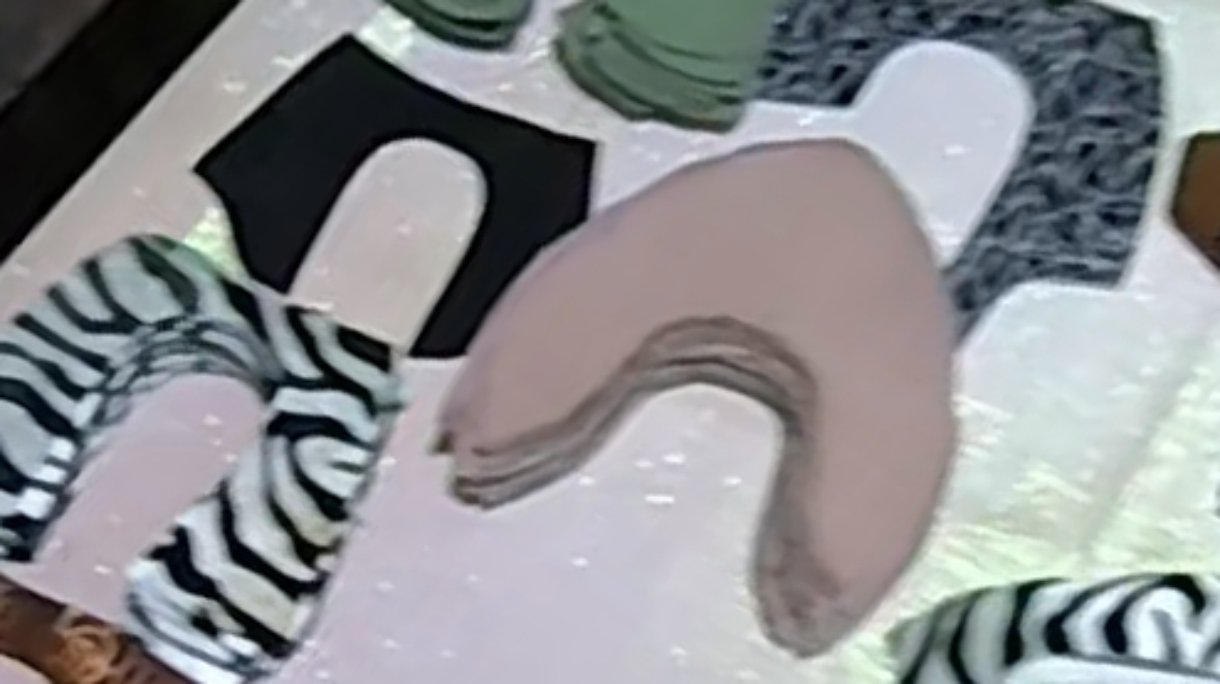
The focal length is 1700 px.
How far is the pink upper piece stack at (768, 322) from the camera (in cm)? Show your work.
Edges: (492, 308), (938, 512)
Physical span ≈ 18.0 cm
Span in pixels = √((938 - 492)² + (512 - 308)²) = 490 px
Distance = focal length · physical span / span in pixels = 1700 · 18.0 / 490 = 62.4 cm
